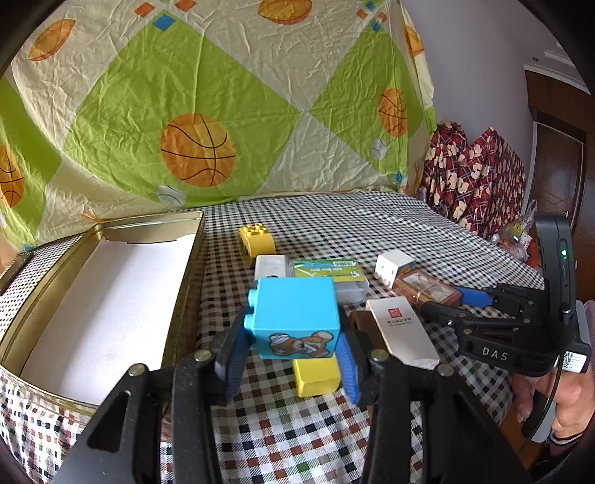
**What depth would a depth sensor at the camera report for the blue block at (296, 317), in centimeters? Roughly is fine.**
10 centimetres.

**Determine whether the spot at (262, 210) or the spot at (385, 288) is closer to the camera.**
The spot at (385, 288).

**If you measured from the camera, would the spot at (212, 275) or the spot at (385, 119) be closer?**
The spot at (212, 275).

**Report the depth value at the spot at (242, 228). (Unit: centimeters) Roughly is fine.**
29 centimetres.

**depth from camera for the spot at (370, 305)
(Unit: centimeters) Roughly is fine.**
19 centimetres.

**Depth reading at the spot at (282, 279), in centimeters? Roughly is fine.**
11 centimetres.

